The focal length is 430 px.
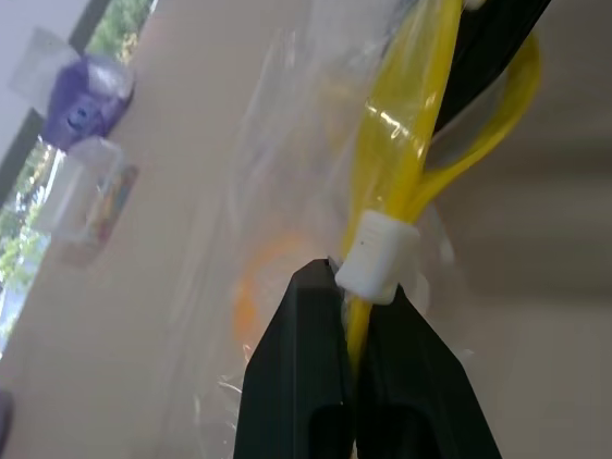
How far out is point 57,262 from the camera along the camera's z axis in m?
0.470

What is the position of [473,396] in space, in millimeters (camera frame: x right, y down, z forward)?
(24, 25, 63)

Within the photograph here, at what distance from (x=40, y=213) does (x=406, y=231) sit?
0.464m

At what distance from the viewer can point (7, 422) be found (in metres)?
0.375

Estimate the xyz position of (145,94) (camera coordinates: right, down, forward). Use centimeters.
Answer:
(-19.4, -16.4, 51.6)

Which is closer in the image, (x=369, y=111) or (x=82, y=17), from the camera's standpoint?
(x=369, y=111)

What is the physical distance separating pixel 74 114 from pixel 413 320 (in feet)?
1.847

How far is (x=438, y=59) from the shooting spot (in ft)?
0.235

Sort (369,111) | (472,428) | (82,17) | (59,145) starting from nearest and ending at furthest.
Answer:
(472,428) → (369,111) → (59,145) → (82,17)

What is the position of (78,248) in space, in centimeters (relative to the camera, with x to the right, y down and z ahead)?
(-23.8, 2.0, 44.2)

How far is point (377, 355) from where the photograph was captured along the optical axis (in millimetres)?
64

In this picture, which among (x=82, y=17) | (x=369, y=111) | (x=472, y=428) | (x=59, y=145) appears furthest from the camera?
(x=82, y=17)

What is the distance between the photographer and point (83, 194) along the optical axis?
1.469ft

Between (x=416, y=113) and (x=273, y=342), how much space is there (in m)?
0.044

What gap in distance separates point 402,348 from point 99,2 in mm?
965

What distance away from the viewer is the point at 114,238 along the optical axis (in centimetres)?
38.8

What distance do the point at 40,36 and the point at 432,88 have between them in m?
0.607

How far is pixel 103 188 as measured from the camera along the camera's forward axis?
15.84 inches

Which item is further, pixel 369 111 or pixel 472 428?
pixel 369 111

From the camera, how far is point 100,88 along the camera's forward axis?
0.522 meters

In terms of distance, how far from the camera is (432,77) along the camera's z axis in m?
0.072

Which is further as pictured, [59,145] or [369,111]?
[59,145]
